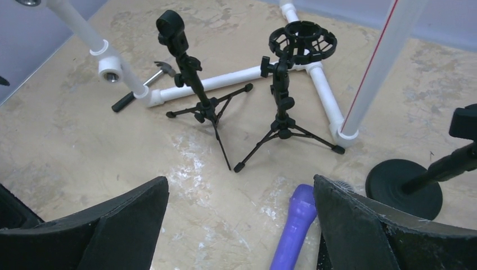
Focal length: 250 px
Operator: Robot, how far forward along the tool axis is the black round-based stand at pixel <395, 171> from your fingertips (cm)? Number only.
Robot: 15.2
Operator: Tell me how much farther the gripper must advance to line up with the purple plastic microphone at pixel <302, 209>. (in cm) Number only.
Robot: 9.2
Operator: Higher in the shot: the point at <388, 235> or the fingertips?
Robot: the fingertips
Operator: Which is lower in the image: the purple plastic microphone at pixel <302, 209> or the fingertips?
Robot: the purple plastic microphone at pixel <302, 209>
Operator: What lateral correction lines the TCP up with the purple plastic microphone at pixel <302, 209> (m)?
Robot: right: 0.092
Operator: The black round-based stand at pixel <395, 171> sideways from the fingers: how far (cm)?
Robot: right: 25.4
